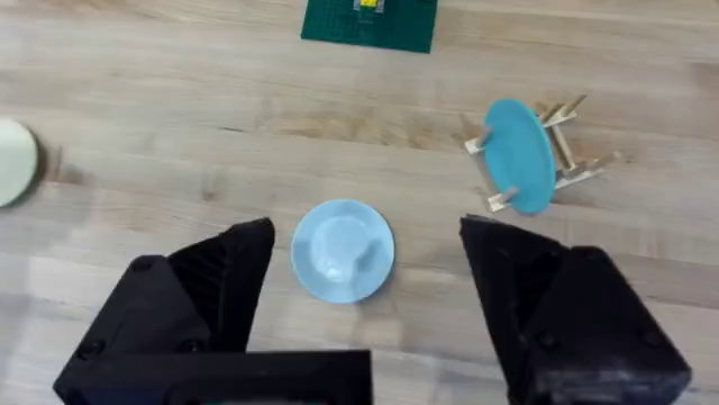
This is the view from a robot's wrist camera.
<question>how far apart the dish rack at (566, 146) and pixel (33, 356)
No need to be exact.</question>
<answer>646 mm.</answer>
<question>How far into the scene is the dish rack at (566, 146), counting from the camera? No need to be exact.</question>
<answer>451 mm.</answer>
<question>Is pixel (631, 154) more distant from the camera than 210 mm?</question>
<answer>Yep.</answer>
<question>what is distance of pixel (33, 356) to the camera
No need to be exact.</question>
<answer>469 mm.</answer>
